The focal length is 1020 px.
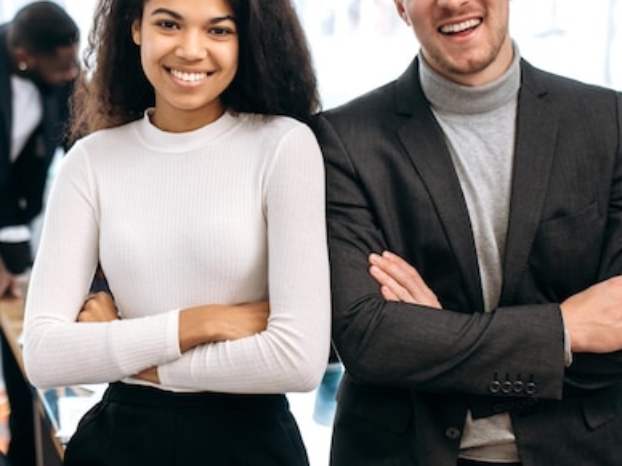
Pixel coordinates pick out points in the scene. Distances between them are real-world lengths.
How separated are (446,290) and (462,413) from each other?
7.7 inches

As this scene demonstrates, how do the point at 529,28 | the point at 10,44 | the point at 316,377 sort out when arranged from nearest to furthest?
1. the point at 316,377
2. the point at 10,44
3. the point at 529,28

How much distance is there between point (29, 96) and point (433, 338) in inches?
97.1

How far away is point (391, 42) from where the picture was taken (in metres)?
4.67

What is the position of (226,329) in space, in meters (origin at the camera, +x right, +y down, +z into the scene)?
(-0.13, 0.14, 1.53)

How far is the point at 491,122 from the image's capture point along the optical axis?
66.9 inches

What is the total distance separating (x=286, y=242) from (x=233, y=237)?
0.29ft

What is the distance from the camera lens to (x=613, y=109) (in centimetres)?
169

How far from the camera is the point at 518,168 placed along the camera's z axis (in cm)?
164

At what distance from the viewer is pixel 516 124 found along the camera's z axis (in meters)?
1.68

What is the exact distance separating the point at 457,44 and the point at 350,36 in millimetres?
3174

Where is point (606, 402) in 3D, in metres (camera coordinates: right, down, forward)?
(0.47, 0.27, 1.67)

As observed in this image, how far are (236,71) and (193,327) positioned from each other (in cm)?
42

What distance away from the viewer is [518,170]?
5.37 feet

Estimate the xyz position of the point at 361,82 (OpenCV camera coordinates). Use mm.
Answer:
(235, -704, 4780)

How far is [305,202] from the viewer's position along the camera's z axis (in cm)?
154

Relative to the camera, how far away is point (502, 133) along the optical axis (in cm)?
169

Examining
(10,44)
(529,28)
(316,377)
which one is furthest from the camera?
(529,28)

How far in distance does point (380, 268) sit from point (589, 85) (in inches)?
18.8

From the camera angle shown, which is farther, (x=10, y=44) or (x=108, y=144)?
(x=10, y=44)

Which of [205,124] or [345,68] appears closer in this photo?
[205,124]

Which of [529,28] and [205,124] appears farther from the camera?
[529,28]

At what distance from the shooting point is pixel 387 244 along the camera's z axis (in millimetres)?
1666
